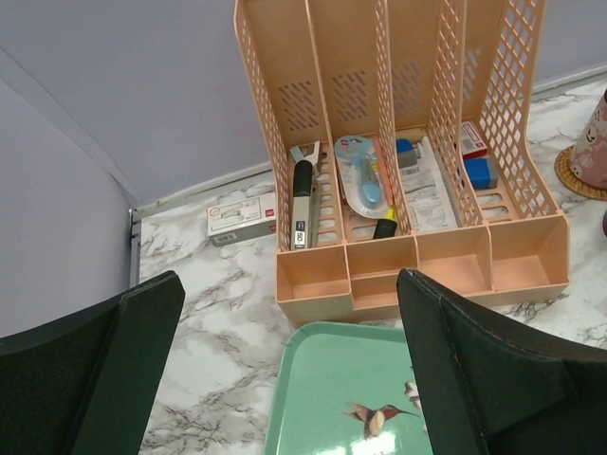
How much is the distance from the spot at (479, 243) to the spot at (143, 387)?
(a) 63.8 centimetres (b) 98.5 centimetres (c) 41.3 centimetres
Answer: (c)
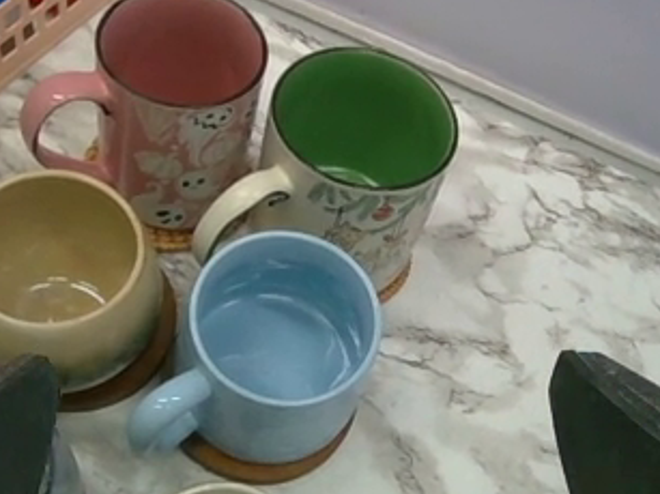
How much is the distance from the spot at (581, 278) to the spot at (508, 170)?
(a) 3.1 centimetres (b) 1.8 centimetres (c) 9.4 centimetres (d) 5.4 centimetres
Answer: (c)
